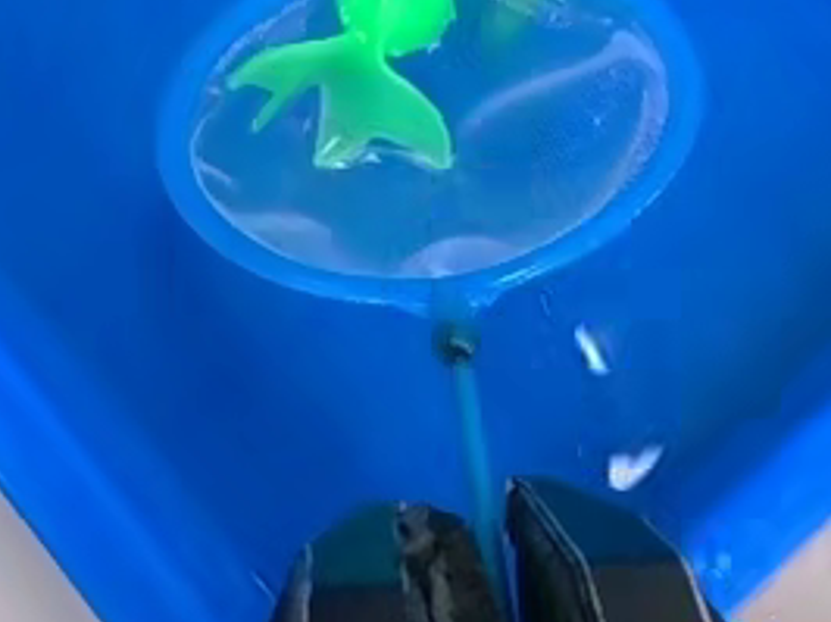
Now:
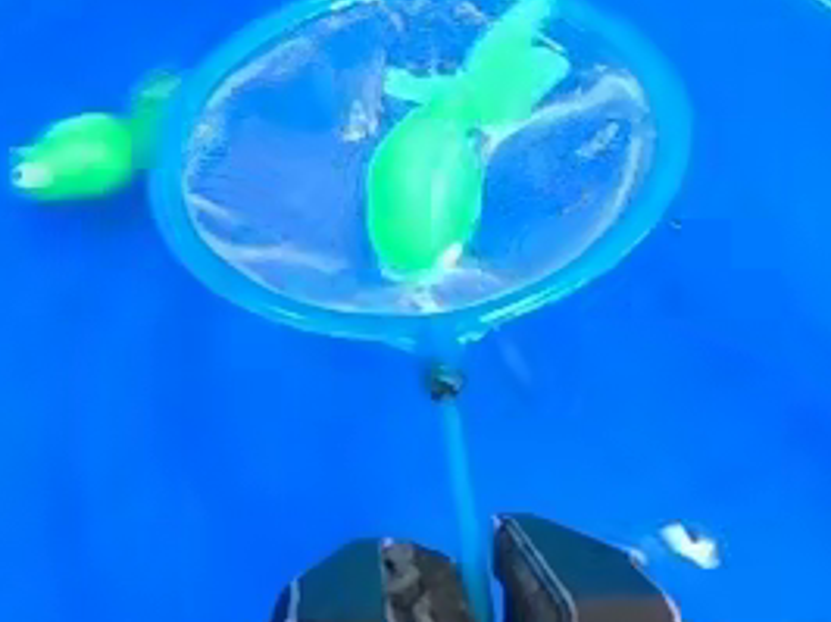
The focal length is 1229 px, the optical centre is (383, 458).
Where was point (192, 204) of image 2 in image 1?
moved
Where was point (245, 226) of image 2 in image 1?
moved
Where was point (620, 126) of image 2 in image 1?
moved
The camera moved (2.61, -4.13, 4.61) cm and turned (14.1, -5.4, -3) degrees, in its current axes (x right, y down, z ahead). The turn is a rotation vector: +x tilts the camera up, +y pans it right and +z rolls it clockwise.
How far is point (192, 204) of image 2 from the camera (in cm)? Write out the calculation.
Same point in image 1: it moved, so can't triangulate
Depth by eye ≈ 17.2 cm
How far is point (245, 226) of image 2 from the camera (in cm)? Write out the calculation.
Same point in image 1: it moved, so can't triangulate
Depth by eye ≈ 16.9 cm
